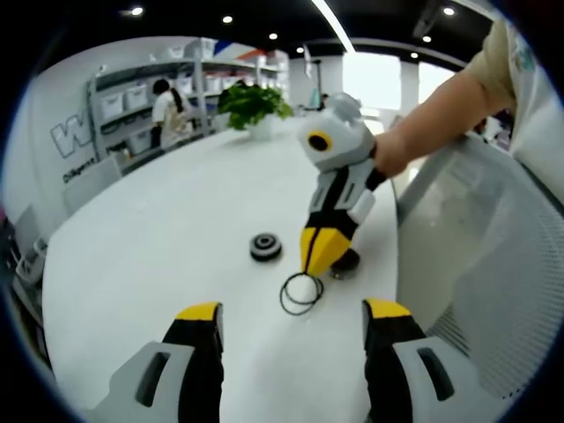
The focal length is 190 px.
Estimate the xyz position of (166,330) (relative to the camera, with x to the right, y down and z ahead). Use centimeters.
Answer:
(-14.2, 13.2, 15.4)

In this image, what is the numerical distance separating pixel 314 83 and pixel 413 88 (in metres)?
2.763

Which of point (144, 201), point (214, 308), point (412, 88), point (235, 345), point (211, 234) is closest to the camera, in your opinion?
point (214, 308)

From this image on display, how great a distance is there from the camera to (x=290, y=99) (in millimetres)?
4482

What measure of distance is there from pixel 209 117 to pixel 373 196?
9.280 feet

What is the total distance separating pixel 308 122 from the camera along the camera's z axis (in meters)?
0.184

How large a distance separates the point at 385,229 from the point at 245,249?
0.735 feet

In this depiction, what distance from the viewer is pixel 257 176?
0.480 metres

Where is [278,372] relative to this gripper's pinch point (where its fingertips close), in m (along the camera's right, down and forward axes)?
(-0.013, 0.083, 0.012)

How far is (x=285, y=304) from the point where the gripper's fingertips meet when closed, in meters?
0.084

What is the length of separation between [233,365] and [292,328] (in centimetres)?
7.1

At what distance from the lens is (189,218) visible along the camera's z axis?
13.46 inches

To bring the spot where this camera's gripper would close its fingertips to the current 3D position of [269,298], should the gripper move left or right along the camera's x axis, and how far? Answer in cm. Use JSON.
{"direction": "left", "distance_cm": 2.5}

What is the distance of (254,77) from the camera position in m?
2.930

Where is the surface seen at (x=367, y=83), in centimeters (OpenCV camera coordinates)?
(210.8, -357.0, 374.7)

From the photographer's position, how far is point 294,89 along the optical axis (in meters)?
4.328

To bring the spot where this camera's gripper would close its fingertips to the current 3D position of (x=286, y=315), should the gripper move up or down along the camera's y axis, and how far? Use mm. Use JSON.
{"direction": "down", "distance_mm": 45}

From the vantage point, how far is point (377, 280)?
0.665ft

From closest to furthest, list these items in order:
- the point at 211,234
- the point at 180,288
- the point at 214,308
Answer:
the point at 214,308 → the point at 180,288 → the point at 211,234

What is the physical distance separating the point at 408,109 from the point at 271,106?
4.971 metres

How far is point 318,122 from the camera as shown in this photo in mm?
174

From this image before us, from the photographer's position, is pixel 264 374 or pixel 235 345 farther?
pixel 235 345

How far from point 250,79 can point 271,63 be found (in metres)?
0.862

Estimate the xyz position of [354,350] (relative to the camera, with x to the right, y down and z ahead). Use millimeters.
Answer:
(64, 128, 139)

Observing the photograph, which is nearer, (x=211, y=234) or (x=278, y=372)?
(x=278, y=372)

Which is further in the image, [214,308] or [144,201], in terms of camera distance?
[144,201]

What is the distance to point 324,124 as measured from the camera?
171mm
